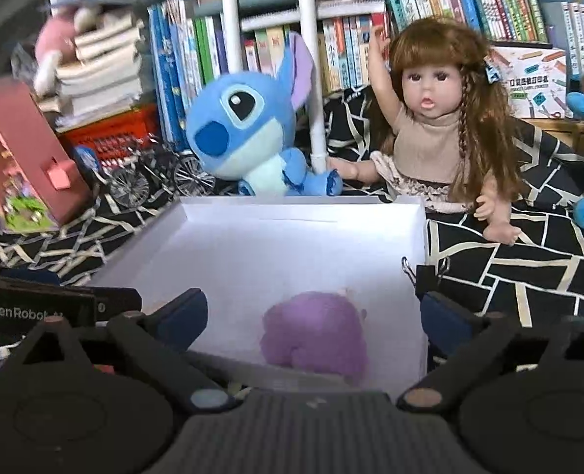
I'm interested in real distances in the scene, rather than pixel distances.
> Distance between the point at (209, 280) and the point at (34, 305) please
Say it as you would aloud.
Twenty-two centimetres
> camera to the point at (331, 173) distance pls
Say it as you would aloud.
Thirty-nine centimetres
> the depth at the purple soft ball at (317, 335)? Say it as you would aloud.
Twenty-three centimetres
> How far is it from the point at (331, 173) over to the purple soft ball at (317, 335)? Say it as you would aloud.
Twenty-one centimetres
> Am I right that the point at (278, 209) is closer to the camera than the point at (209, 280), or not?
No
